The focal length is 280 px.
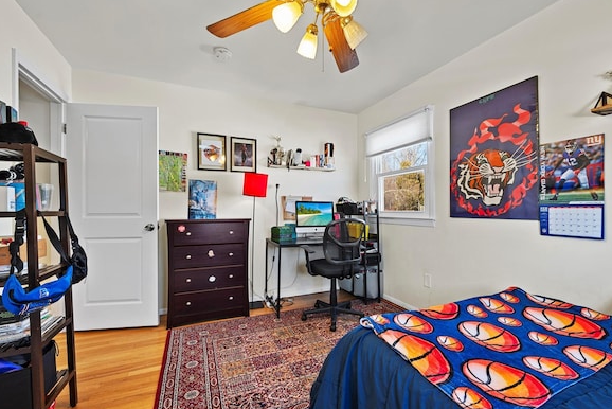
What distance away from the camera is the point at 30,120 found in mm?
2422

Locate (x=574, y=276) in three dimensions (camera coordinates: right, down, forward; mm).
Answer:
(1605, 428, 1632)

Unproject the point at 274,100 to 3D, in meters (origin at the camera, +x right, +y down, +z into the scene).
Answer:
(-0.37, -1.24, 3.30)

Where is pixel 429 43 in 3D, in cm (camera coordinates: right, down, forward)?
(97, -126, 217)

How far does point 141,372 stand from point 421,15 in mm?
3027

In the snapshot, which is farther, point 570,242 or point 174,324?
point 174,324

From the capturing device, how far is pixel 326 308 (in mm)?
2644

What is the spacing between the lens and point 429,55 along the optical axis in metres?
2.34

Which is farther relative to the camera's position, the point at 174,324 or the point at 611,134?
the point at 174,324

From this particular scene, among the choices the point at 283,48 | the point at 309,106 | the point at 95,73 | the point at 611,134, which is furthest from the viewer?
the point at 309,106

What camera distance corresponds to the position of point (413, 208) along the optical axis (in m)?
2.91

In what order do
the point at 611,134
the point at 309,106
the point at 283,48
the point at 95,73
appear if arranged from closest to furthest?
the point at 611,134, the point at 283,48, the point at 95,73, the point at 309,106

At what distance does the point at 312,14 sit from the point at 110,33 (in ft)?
4.92

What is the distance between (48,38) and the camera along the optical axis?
212cm

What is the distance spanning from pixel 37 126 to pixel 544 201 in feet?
13.0

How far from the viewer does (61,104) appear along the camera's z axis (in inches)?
95.0

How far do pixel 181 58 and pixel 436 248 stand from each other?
2832 mm

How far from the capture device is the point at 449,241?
2.43m

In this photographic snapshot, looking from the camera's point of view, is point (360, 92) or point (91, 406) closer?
point (91, 406)

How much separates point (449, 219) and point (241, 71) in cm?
234

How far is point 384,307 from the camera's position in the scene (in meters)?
2.96

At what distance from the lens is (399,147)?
2.99m

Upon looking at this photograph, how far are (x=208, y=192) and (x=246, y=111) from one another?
102 centimetres
